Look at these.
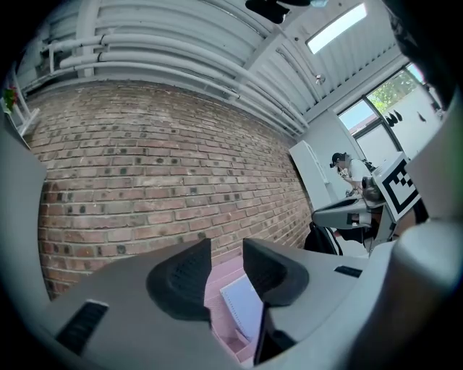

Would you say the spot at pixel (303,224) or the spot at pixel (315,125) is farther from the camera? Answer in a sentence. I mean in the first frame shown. The spot at pixel (315,125), it's more distant.
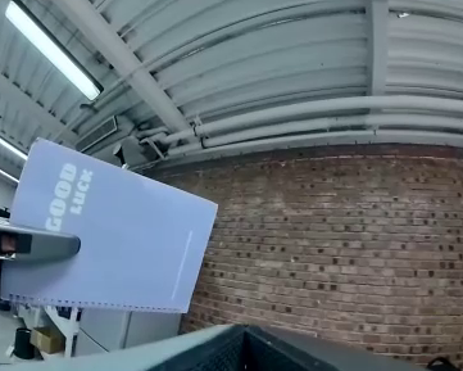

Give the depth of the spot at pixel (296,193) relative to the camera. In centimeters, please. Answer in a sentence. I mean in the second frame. I'd estimate 151.3 cm.
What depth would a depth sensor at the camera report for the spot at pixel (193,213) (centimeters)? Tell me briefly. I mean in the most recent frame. Approximately 28.0 cm.
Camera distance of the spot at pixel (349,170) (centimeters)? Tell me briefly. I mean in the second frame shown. Approximately 143.3 cm.
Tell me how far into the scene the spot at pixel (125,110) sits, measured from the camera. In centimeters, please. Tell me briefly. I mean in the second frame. Approximately 225.0 cm.
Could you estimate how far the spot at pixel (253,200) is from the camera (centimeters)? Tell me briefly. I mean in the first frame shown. Depth: 77.9 cm.
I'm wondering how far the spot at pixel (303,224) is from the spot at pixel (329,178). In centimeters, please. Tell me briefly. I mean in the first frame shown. Roughly 153.6 cm.
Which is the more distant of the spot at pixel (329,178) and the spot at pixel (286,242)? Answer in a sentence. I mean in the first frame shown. The spot at pixel (329,178) is farther.
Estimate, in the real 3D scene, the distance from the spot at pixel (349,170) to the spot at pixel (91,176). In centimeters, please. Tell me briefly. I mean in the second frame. Around 165.7 cm.
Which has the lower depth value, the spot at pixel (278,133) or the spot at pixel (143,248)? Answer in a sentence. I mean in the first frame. The spot at pixel (143,248) is closer.
